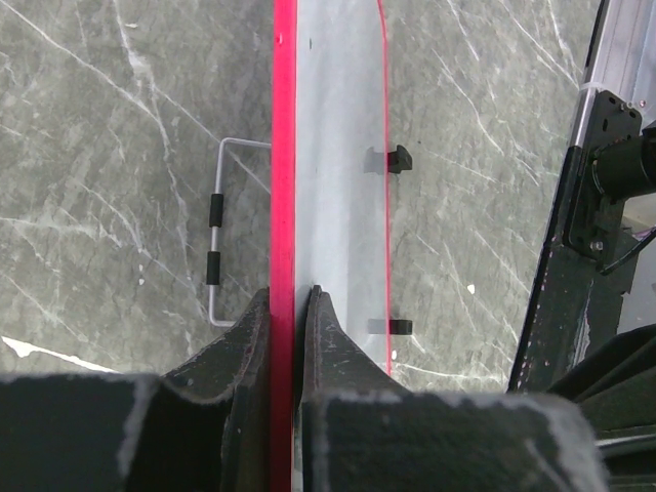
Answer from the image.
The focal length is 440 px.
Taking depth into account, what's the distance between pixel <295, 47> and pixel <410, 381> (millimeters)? The distance is about 345 mm.
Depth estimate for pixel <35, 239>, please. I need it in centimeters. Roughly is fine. Depth: 31 cm.
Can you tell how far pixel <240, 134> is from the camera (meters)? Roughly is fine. Estimated at 0.37 m.
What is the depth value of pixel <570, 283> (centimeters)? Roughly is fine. Pixel <570, 283> sits about 49 cm away.
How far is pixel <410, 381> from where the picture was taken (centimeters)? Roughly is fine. The depth is 41 cm.
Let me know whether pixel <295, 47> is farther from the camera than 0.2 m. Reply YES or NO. NO.
